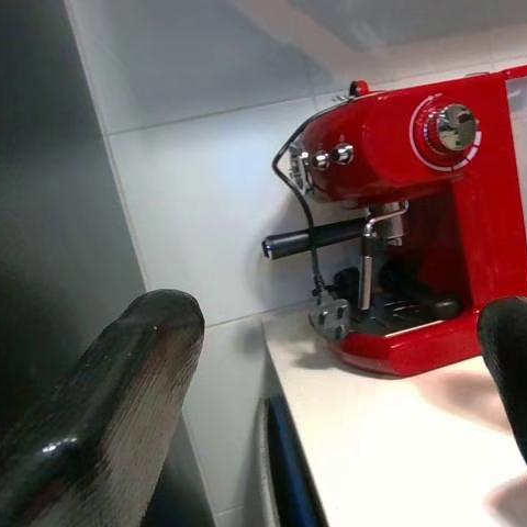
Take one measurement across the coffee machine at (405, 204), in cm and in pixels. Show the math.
Real size ≈ 26.9 cm
Edge pixels: (397, 89), (418, 373)
Apparent size = √((418 - 397)² + (373 - 89)²) = 285 px
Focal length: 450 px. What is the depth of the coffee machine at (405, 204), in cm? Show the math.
Distance = focal length × real size / apparent size = 450 × 26.9 / 285 = 42.5 cm
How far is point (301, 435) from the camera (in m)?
0.378
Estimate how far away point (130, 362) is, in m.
0.068
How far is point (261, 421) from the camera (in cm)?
63.2
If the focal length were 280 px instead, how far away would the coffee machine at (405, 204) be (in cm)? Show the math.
Distance = focal length × real size / apparent size = 280 × 26.9 / 285 = 26.4 cm
